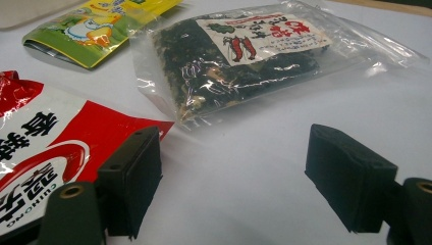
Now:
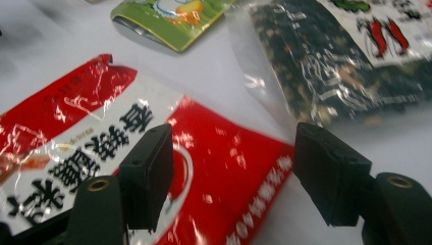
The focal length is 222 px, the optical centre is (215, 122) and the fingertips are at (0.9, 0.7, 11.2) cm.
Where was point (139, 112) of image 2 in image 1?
[43, 119]
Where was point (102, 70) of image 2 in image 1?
[3, 84]
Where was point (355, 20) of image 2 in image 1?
[222, 38]
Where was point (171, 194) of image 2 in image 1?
[65, 178]
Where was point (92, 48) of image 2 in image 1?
out of view
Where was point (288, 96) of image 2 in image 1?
[174, 93]
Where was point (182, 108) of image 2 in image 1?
[85, 111]
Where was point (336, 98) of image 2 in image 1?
[205, 89]
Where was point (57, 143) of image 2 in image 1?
out of view
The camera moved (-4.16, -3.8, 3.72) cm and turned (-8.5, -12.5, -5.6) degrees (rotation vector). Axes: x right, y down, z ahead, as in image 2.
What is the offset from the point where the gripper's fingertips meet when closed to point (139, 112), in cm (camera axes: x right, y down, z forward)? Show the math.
In image 1: (43, 119)
Lens distortion: small
Corrected for the turn = (43, 119) rotated by (8.5, 12.5, 5.6) degrees = (111, 75)
Disparity in y = 75 - 112 = -37 px
Pixels from centre = 75 - 122 = -47 px
Depth = (focal length · move down - pixels from centre · move ahead) / disparity = (222 · (-3.8) - (-47) · 3.72) / (-37) = (-843.6 - (-174.84)) / (-37) = -668.76 / (-37) = 18.1 cm
Right of the camera = (x - centre x) · depth / focal length = (139 - 215) · 18.1 / 222 = -6.2 cm
Down from the camera = (y - centre y) · depth / focal length = (112 - 122) · 18.1 / 222 = -0.8 cm
From the fingertips = (right, down, depth) - fingertips = (-6.2, -0.8, 18.1) - (0.9, 0.7, 11.2) = (-7.1, -1.5, 6.9) cm
Between the fingers? no
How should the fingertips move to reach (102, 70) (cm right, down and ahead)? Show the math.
In image 1: (3, 84)
Lens distortion: small
Corrected for the turn = (3, 84) rotated by (8.5, 12.5, 5.6) degrees = (80, 42)
Disparity in y = 42 - 70 = -28 px
Pixels from centre = 42 - 122 = -80 px
Depth = (focal length · move down - pixels from centre · move ahead) / disparity = (222 · (-3.8) - (-80) · 3.72) / (-28) = (-843.6 - (-297.6)) / (-28) = -546 / (-28) = 19.5 cm
Right of the camera = (x - centre x) · depth / focal length = (102 - 215) · 19.5 / 222 = -9.9 cm
Down from the camera = (y - centre y) · depth / focal length = (70 - 122) · 19.5 / 222 = -4.6 cm
From the fingertips = (right, down, depth) - fingertips = (-9.9, -4.6, 19.5) - (0.9, 0.7, 11.2) = (-10.8, -5.3, 8.3) cm
Between the fingers? no
